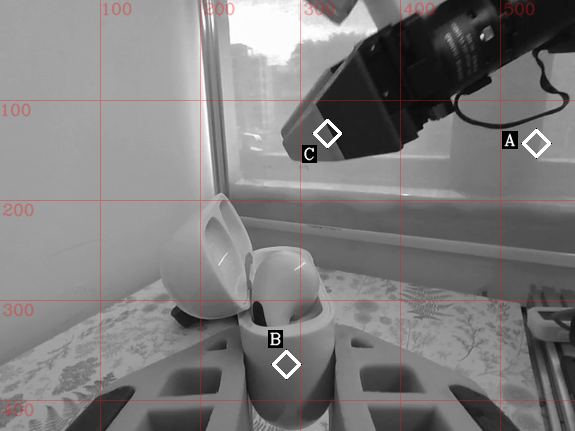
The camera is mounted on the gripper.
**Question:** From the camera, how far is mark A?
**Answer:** 66.8 centimetres

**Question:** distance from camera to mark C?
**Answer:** 20.8 centimetres

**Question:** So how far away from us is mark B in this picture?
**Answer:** 7.0 centimetres

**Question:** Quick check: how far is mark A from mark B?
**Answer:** 78.7 centimetres

